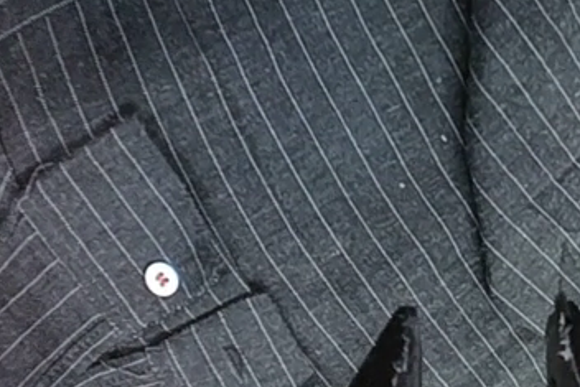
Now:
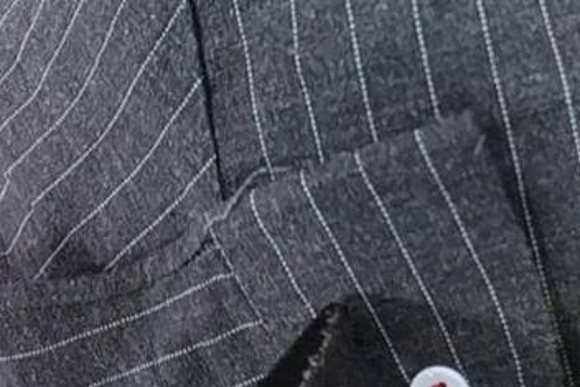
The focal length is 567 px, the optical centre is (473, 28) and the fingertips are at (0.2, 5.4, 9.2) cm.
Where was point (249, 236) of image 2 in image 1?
[41, 206]
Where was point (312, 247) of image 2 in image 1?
[75, 204]
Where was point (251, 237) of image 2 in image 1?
[42, 206]
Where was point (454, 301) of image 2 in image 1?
[154, 221]
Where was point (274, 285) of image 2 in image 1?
[60, 233]
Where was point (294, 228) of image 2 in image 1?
[63, 195]
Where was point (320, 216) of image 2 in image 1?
[75, 185]
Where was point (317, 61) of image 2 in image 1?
[53, 101]
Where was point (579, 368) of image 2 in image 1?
[230, 246]
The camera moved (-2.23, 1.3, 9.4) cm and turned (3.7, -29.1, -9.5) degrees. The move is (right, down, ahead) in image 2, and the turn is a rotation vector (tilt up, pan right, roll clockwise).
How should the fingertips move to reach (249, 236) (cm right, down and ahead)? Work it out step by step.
Same point in image 1: (41, 206)
Lens distortion: too large to triangulate
Depth ≈ 9.6 cm
Right of the camera ≈ -4.2 cm
Down from the camera ≈ 3.9 cm
From the fingertips = (right, down, depth) - fingertips = (-4.2, 3.9, 9.6) - (0.2, 5.4, 9.2) = (-4.4, -1.5, 0.4) cm
Is that point where the fingertips would close? maybe
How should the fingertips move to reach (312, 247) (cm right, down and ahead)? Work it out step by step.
Same point in image 1: (75, 204)
Lens distortion: too large to triangulate
Depth ≈ 9.5 cm
Right of the camera ≈ -2.9 cm
Down from the camera ≈ 4.0 cm
From the fingertips = (right, down, depth) - fingertips = (-2.9, 4.0, 9.5) - (0.2, 5.4, 9.2) = (-3.1, -1.4, 0.3) cm
Is that point where the fingertips would close? maybe
